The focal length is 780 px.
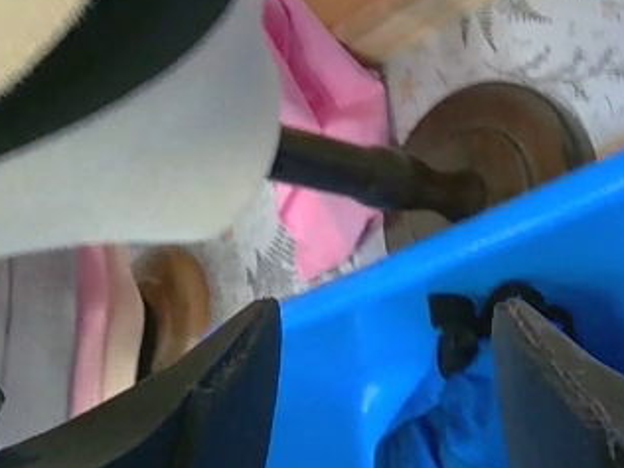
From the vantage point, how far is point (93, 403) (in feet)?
1.944

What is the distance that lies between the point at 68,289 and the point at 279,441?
0.208 meters

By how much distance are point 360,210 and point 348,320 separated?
132 millimetres

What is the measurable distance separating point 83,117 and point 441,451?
0.314 metres

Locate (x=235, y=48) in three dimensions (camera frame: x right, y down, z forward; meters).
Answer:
(-0.027, -0.068, 0.284)

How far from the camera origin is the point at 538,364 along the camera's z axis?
105 millimetres

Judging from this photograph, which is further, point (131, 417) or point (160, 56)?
point (160, 56)

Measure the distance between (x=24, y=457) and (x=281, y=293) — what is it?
0.561 meters

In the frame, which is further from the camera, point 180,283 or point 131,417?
point 180,283

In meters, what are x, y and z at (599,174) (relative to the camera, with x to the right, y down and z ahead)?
(0.108, -0.022, 0.282)

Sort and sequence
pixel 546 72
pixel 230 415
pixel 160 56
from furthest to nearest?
pixel 546 72 > pixel 160 56 > pixel 230 415

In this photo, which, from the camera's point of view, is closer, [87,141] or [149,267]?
[87,141]

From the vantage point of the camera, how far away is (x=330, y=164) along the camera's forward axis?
0.385 metres

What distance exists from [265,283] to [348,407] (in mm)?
158

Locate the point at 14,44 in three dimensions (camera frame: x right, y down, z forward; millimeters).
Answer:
(-64, -41, 173)

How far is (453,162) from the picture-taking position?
47.9 centimetres

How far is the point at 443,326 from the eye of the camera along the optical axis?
1.263 ft

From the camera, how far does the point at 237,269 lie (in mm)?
688

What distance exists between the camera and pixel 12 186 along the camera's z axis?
0.248m

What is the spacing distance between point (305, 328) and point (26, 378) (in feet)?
0.874

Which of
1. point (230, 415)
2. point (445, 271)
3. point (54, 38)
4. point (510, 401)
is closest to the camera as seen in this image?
point (230, 415)

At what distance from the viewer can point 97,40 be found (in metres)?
0.188

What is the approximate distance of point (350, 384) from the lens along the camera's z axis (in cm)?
52.8
